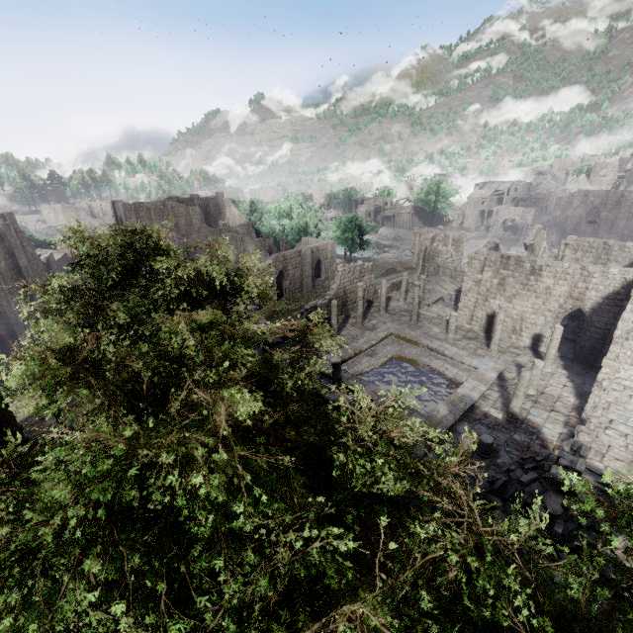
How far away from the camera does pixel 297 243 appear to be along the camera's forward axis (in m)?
49.3

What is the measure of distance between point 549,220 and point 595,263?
2210 inches

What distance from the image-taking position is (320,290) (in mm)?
43625

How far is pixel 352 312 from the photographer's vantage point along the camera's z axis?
31750 millimetres

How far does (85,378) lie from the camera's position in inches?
235

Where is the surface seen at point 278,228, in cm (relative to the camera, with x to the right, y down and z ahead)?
(-731, -1679, 6072)

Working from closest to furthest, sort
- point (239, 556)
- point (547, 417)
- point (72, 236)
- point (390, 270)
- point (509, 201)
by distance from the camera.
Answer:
point (239, 556), point (72, 236), point (547, 417), point (390, 270), point (509, 201)

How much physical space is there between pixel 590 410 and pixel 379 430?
18.0m

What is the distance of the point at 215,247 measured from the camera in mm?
20312

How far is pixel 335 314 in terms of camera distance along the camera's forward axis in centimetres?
2606

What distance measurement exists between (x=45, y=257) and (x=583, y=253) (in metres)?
53.7

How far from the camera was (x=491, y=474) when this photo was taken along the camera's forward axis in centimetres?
1477

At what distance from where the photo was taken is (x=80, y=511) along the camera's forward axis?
123 inches

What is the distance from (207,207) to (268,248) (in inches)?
651

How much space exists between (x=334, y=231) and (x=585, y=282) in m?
34.1

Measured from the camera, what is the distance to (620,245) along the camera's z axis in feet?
87.0

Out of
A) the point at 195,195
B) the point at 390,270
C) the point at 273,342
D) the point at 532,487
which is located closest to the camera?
the point at 532,487

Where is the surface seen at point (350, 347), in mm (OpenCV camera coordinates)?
(2710, 2475, 25141)

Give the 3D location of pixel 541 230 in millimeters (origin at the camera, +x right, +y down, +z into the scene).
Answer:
(24972, -9495, 35125)

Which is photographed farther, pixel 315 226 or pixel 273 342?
pixel 315 226

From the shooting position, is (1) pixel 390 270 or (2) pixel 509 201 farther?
(2) pixel 509 201

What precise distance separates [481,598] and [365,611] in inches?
76.6

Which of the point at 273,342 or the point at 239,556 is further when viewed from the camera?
the point at 273,342
